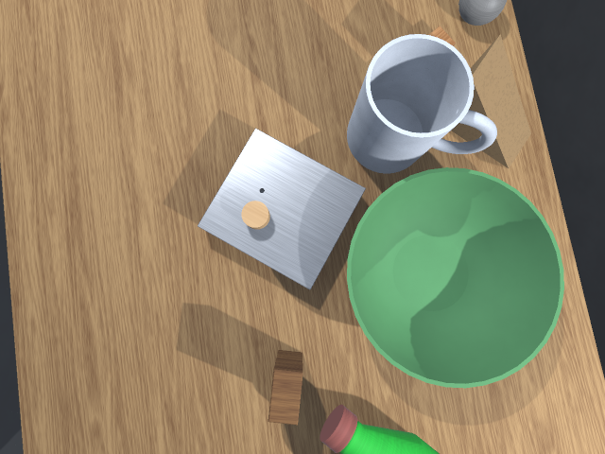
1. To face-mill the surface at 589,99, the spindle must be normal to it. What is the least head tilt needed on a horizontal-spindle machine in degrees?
0
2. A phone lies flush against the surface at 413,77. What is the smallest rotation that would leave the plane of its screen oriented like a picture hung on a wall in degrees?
0
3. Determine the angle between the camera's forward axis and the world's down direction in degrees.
6
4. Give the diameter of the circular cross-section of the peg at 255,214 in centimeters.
2.1
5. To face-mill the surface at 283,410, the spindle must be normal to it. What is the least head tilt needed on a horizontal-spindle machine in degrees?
90
